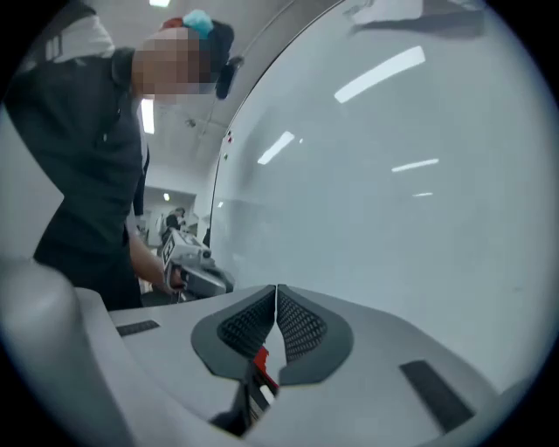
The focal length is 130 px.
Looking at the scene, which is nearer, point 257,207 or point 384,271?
point 384,271

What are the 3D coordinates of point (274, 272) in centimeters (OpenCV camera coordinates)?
(-0.9, 7.8, 19.8)

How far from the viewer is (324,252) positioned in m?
0.132

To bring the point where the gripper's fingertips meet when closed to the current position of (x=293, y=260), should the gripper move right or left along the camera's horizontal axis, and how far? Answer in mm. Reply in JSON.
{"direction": "right", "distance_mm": 24}

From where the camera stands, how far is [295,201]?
172mm

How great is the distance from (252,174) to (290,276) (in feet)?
0.760

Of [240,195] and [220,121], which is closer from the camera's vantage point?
[240,195]

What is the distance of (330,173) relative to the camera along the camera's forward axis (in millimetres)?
131

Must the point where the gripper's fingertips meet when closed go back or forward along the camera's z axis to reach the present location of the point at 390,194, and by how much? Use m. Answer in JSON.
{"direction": "back", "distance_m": 0.022}

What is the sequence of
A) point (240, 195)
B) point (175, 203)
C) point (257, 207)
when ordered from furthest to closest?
1. point (175, 203)
2. point (240, 195)
3. point (257, 207)

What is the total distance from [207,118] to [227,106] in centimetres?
45.3

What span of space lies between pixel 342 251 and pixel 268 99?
38.4 cm

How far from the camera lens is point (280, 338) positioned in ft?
0.568

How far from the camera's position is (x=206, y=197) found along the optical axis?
3.116 m

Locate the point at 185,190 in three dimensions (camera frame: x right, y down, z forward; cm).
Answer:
(-236.4, -79.5, 283.8)

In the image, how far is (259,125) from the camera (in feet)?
0.946

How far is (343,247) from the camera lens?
11.6cm

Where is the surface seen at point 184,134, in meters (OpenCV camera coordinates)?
(-1.913, -1.756, 2.008)

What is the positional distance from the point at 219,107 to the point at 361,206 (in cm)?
250.8

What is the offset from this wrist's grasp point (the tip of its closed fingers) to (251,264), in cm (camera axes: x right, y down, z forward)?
(-5.1, 3.4, 15.4)

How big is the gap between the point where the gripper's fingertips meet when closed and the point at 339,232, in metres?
0.078

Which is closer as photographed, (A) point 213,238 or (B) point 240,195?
(B) point 240,195

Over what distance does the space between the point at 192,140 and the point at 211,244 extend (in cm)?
286.2

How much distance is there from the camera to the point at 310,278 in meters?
0.144

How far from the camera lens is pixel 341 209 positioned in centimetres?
12.0

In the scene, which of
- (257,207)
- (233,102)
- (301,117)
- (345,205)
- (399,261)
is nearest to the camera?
(399,261)

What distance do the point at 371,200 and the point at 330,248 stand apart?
60 mm
